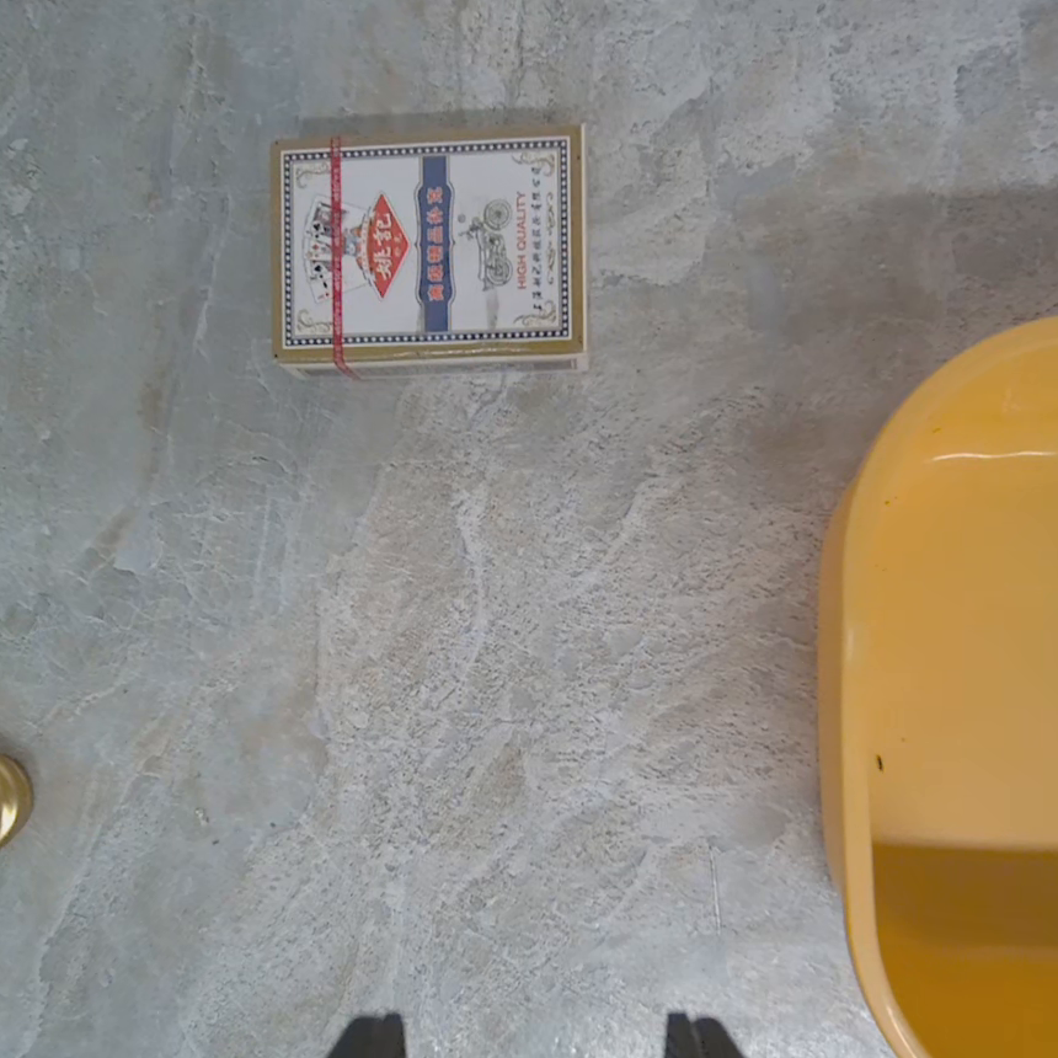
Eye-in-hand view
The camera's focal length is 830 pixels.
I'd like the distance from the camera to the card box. 22.5 cm
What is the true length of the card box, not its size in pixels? 8.5 cm
